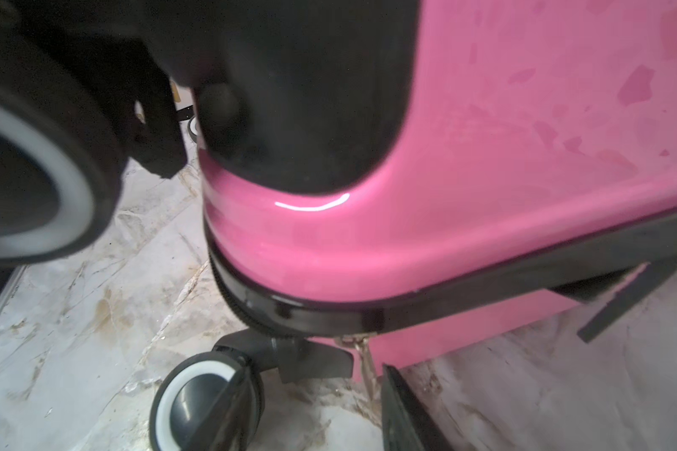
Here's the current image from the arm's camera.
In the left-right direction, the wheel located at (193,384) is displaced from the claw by 2.5 inches left.
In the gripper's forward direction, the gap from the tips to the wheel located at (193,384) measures 1.3 inches.
